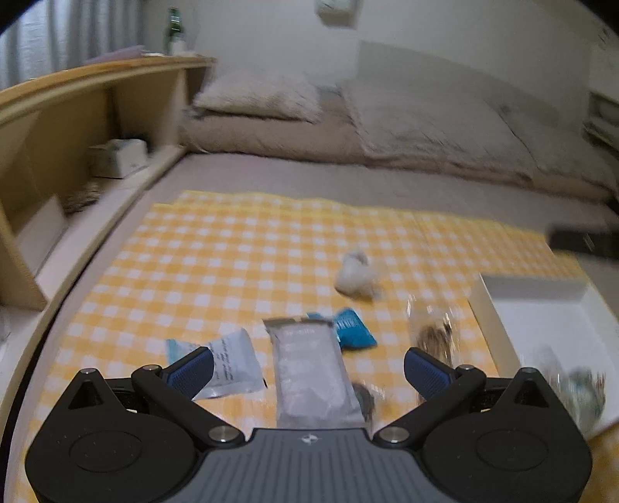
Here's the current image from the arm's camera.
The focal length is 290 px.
(1) Out of point column 190, row 152 and point column 333, row 352, which one is the farther away?
Solution: The farther one is point column 190, row 152.
(2) Estimate the real-world distance between point column 188, row 148 and point column 190, row 152.
Solution: About 1.7 centimeters apart.
(3) Tell me by how much point column 233, row 131 is farther from the camera than point column 252, row 224.
Solution: 23.4 centimeters more distance.
(4) Which sits further from the lens, point column 139, row 224 or point column 188, row 148?
Solution: Point column 188, row 148.
(5) How far away from the viewer does point column 428, row 90 sit?
Solution: I'd say 88.1 centimeters.
(6) If you measured straight from point column 233, row 131 to point column 333, row 352 with a ruler, what would you get?
Solution: Somewhere around 70.5 centimeters.
(7) What's the as-the-crow-flies distance from point column 252, row 224 to point column 139, row 224?
Solution: They're about 21.2 centimeters apart.
